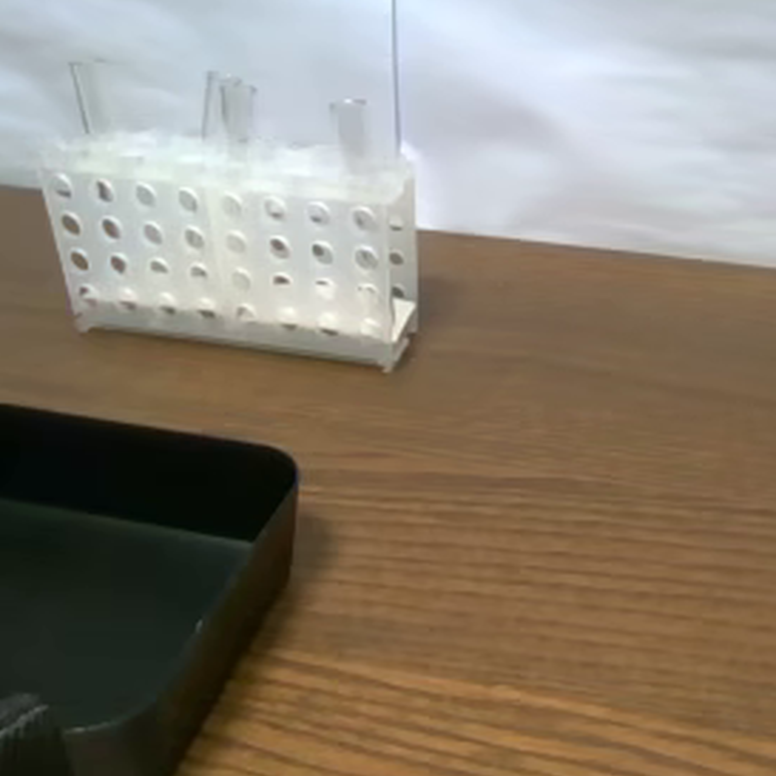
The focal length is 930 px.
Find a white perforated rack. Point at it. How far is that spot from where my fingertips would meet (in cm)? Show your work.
Where the fingertips would meet: at (525, 748), depth ≈ 9.8 cm
White perforated rack: at (231, 237), depth ≈ 43.6 cm
Ahead = object depth - fingertip depth = 43.6 - 9.8 = 33.8 cm
Right of the fingertips ≈ -13.7 cm
Down from the fingertips ≈ -14.0 cm
Distance = √(ahead² + right² + down²) = √(33.8² + (-13.7)² + (-14.0)²) = 39.1 cm
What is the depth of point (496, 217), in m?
0.613
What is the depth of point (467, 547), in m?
0.365
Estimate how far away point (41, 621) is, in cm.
32.2
